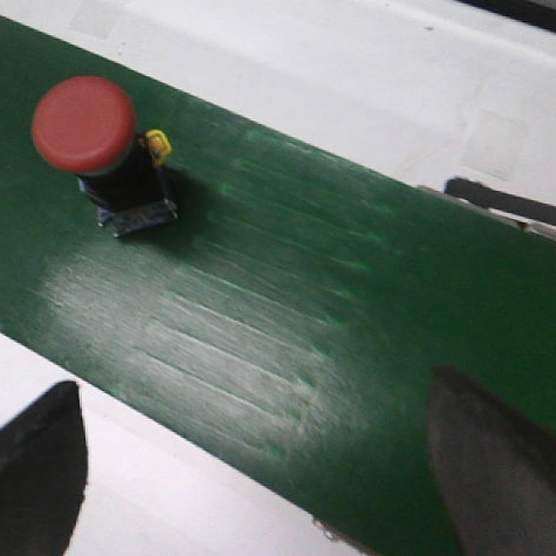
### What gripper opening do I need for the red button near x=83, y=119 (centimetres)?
It measures about 3.5cm.

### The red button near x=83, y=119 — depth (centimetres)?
About 19.7cm.

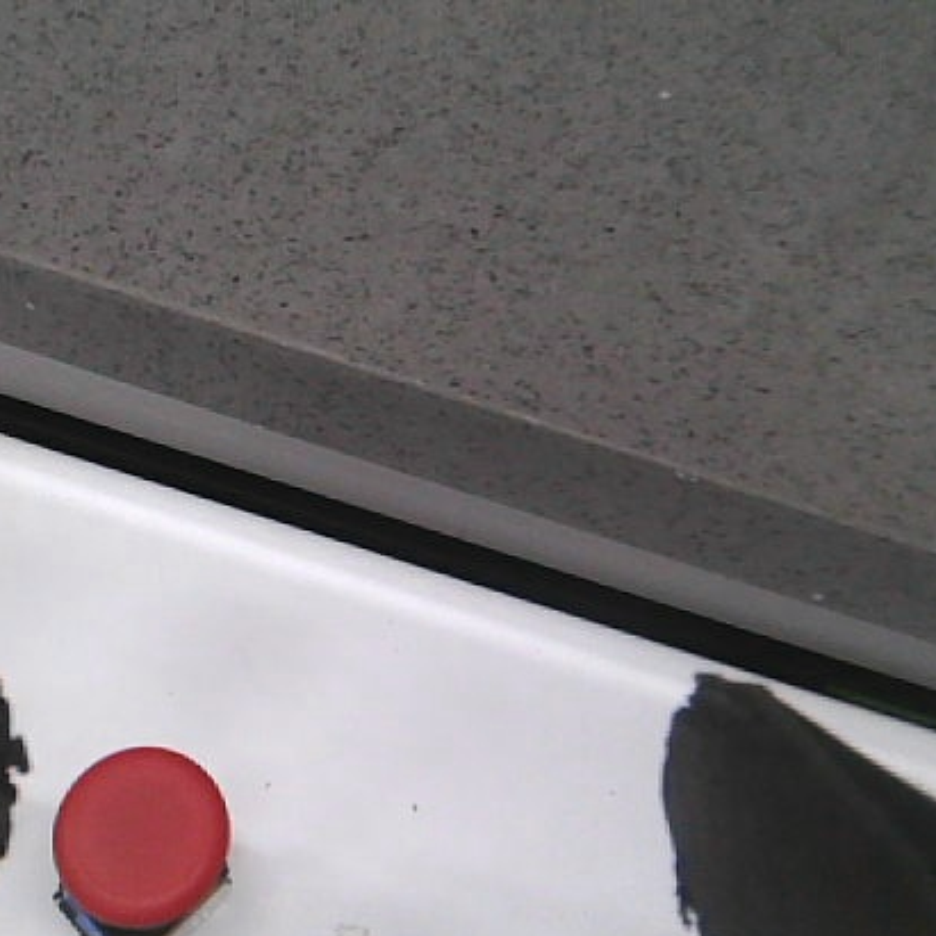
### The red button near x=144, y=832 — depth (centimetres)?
About 24.5cm.

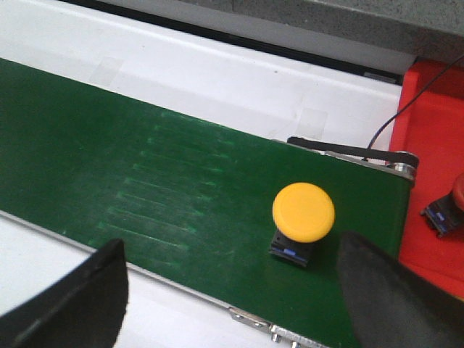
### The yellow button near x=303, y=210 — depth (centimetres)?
About 23.4cm.

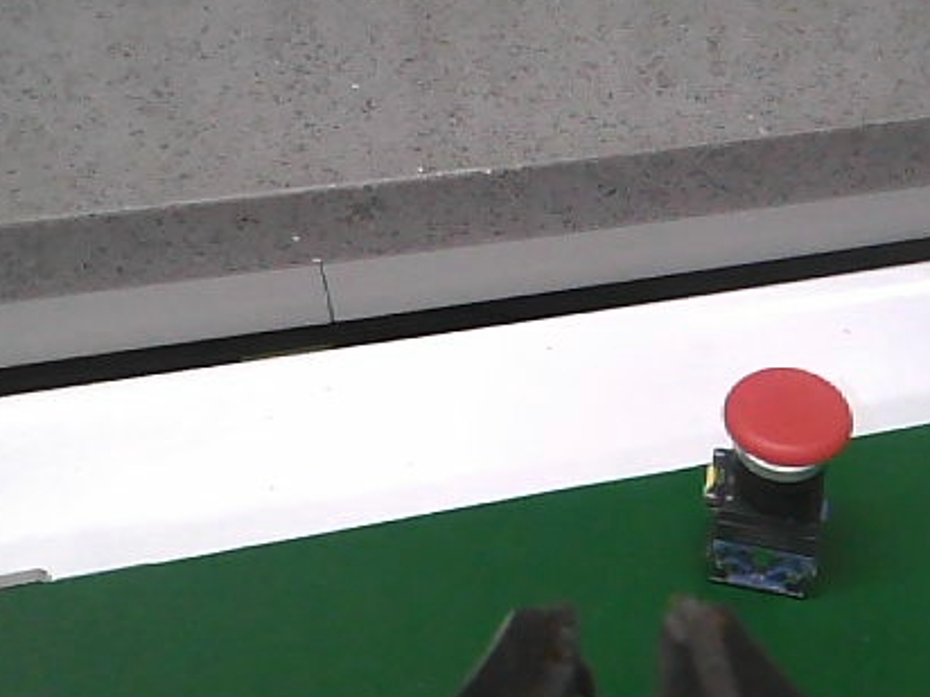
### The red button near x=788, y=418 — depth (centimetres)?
About 32.6cm.

